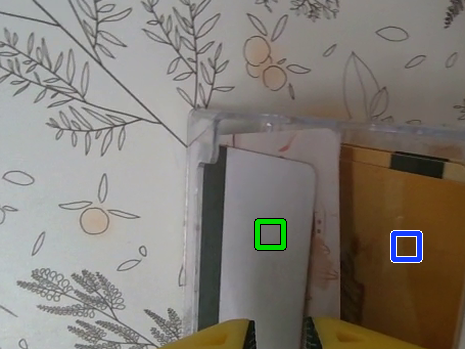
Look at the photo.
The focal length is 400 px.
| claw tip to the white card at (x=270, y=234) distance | 2.4 centimetres |
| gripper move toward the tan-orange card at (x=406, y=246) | 2.6 centimetres to the right; 2.4 centimetres up; 0.1 centimetres forward |
